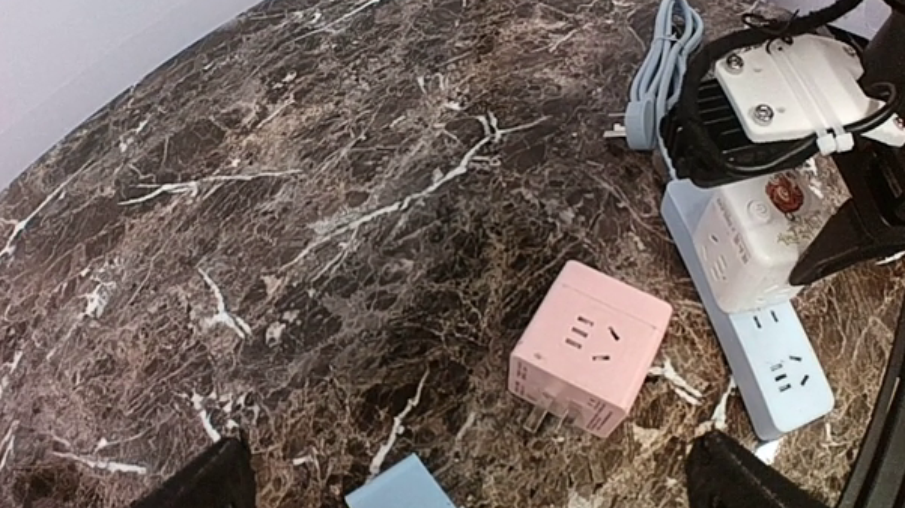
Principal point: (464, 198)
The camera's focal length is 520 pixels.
### What is the position of the adapter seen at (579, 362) relative to the gripper's fingertip point, as x, y, z in mm with camera axes x right, y down, z forward?
48, 18, 123

